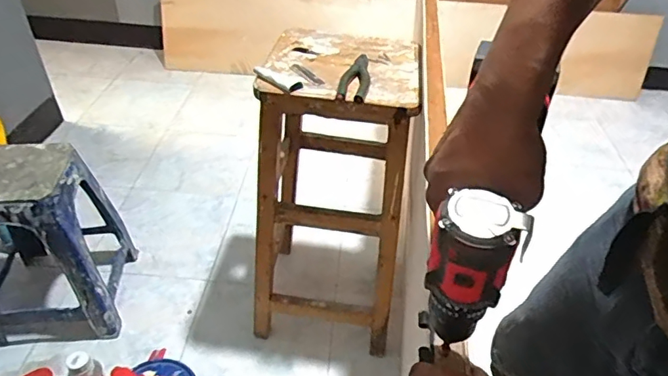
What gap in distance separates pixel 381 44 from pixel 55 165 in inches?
32.85

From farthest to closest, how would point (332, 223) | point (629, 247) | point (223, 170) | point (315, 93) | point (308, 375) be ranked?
point (223, 170), point (308, 375), point (332, 223), point (315, 93), point (629, 247)

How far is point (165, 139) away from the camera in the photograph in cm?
217.4

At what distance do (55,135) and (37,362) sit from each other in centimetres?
105.7

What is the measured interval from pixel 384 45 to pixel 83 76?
1953mm

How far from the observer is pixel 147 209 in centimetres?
177.7

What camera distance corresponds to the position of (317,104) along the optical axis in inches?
36.71

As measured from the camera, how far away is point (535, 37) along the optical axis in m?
0.326

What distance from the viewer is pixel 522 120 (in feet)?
1.123

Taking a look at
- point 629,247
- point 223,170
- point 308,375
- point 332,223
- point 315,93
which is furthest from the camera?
point 223,170

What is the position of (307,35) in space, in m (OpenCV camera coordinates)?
(-0.060, -0.345, 1.132)

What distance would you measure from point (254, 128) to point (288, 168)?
37.87 inches

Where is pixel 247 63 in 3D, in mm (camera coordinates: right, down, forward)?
(-452, -648, 2613)

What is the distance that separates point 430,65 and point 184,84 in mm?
1790

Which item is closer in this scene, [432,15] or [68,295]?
[432,15]

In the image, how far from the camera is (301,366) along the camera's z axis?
1.327m

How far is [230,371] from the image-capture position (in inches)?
51.17

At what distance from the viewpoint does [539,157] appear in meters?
0.354

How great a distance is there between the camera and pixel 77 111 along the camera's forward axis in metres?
2.279

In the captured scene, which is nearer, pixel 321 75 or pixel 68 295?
pixel 321 75

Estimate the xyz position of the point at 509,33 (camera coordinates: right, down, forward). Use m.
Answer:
(0.120, -0.106, 0.340)

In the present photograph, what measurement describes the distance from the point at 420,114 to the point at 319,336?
0.779 m

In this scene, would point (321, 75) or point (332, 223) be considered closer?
point (321, 75)
